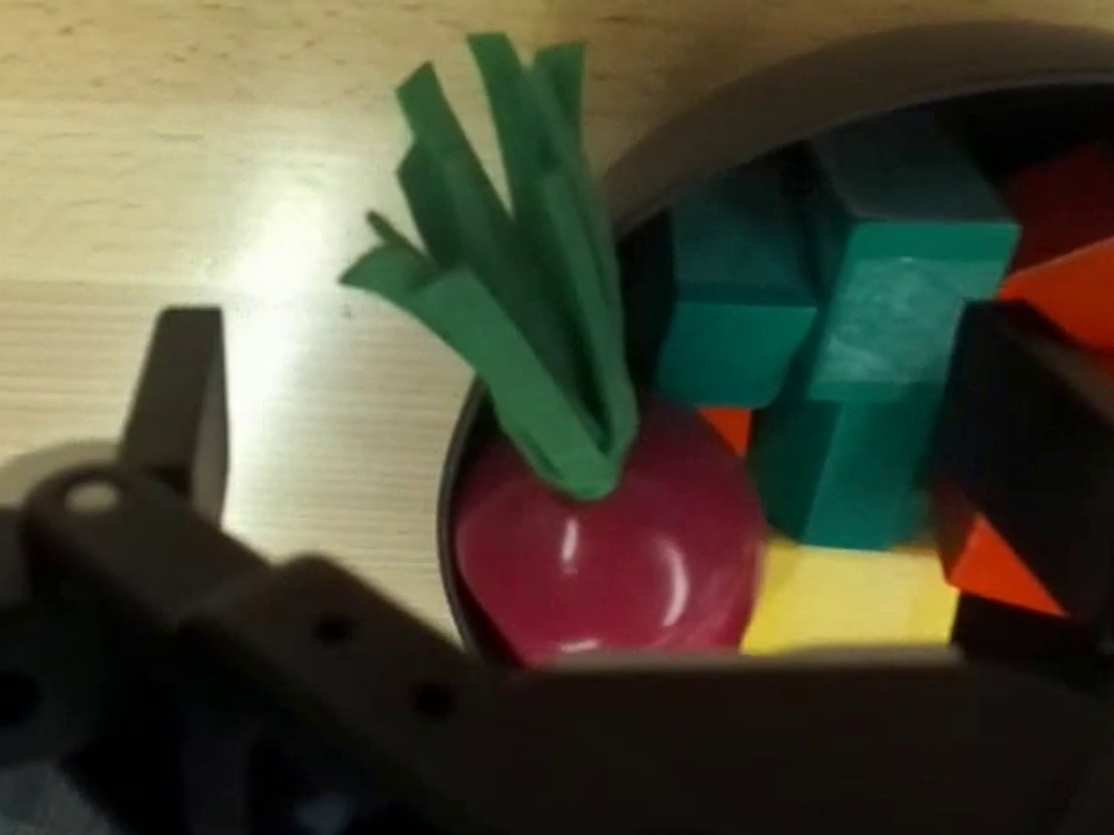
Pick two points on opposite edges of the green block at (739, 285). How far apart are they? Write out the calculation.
Physical size ≈ 2.3 cm
Opposite edges: (671, 280), (815, 291)
Apparent size = √((815 − 671)² + (291 − 280)²) = 144 px
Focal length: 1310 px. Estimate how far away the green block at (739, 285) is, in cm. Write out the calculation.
Depth = focal length × physical size / apparent size = 1310 × 2.3 / 144 = 20.9 cm
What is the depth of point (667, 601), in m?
0.194
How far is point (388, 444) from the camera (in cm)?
29.4
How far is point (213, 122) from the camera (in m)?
0.257
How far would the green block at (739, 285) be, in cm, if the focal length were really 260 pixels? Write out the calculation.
Depth = focal length × physical size / apparent size = 260 × 2.3 / 144 = 4.2 cm
